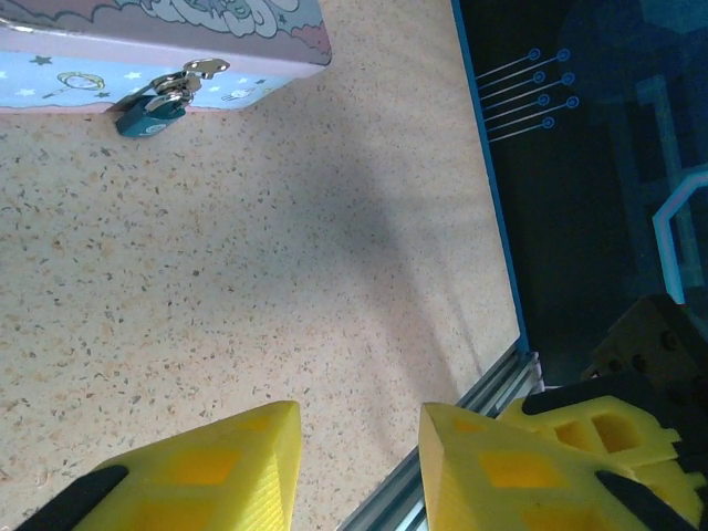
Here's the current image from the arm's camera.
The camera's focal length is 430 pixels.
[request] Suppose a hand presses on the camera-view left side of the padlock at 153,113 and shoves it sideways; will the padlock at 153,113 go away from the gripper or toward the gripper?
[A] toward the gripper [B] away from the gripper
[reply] A
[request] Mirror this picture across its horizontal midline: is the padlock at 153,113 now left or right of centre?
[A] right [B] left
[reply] B
